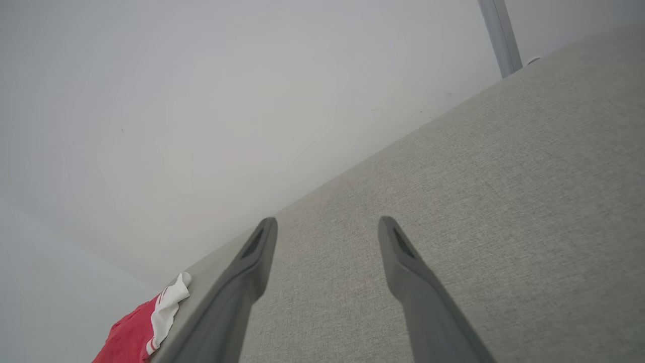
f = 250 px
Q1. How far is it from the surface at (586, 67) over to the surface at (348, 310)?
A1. 39.0cm

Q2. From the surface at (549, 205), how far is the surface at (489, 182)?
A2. 5.3cm

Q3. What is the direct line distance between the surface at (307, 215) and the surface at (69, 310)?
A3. 94.9cm

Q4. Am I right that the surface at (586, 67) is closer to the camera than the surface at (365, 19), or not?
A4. yes

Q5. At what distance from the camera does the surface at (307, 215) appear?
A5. 40.9cm

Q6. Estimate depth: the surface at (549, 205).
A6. 18.9cm

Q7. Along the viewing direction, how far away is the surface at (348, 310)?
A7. 23.0cm

